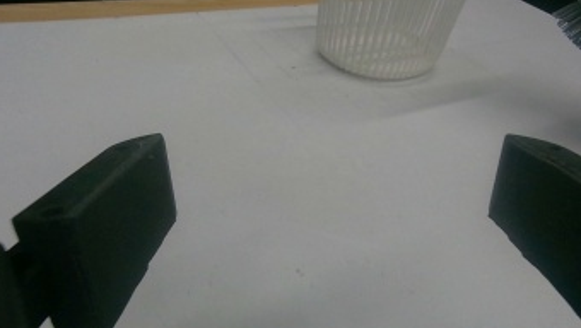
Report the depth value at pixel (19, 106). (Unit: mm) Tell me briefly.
Pixel (19, 106) is at a depth of 254 mm.
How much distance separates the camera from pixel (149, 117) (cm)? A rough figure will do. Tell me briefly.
From where the picture was taken, pixel (149, 117) is about 26 cm away.
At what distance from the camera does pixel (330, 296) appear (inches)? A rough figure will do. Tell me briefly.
From where the picture was taken, pixel (330, 296) is about 7 in away.
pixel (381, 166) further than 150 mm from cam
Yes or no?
Yes.
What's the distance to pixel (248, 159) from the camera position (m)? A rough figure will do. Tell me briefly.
The camera sees pixel (248, 159) at a depth of 0.24 m.
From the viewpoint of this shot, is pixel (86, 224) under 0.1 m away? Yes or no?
Yes.
